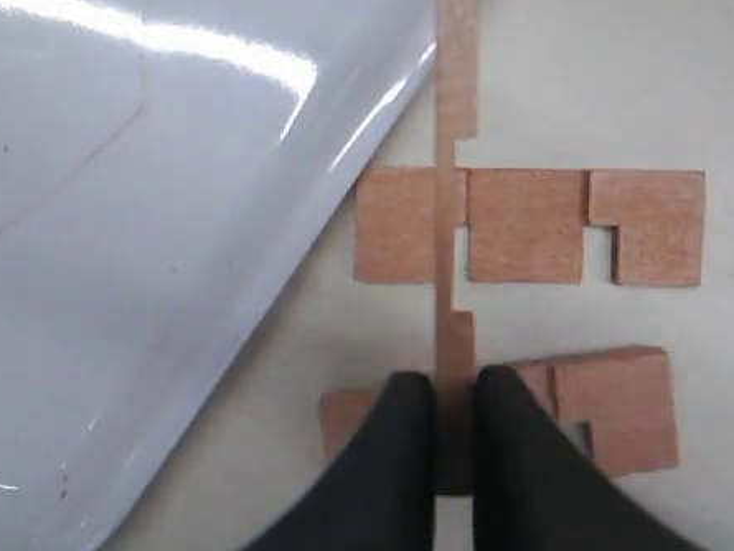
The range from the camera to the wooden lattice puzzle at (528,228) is 17.7 cm.
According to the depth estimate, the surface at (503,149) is 17.8 cm from the camera.
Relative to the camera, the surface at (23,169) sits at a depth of 18.4 cm.
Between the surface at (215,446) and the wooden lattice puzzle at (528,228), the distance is 8.5 cm.
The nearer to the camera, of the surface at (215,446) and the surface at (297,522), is the surface at (297,522).
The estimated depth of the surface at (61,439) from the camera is 18.7 cm.
